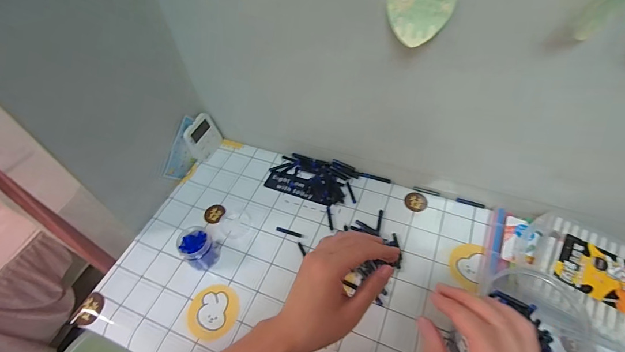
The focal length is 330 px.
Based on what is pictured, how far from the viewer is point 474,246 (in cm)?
53.2

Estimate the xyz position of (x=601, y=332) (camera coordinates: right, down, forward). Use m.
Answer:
(0.370, 0.201, 0.420)

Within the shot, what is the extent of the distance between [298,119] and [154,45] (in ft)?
0.963

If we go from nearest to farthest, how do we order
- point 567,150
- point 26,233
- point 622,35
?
point 622,35 → point 567,150 → point 26,233

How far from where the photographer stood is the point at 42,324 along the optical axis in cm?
93.9

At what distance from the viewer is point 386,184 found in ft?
2.041

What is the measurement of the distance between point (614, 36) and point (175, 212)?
65.2 centimetres

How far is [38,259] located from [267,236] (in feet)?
2.386

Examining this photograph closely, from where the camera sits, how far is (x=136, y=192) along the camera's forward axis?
620mm

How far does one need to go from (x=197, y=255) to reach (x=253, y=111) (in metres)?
0.300

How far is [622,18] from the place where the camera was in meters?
0.312

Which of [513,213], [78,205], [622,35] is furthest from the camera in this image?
[78,205]

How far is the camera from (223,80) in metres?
0.629

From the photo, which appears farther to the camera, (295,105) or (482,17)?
(295,105)

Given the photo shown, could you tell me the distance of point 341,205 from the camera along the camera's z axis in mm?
596

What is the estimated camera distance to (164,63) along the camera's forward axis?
630 millimetres

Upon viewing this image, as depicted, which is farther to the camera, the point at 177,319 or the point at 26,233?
the point at 26,233

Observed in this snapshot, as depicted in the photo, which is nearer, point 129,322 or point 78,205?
point 129,322

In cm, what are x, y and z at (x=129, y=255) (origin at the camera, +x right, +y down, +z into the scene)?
(-31.0, 13.5, 55.4)

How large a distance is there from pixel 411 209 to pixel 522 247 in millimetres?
172

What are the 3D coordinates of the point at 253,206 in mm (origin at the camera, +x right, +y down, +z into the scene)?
(-110, 56, 610)

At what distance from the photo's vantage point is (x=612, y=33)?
0.324 m

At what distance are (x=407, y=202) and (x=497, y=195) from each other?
150 mm
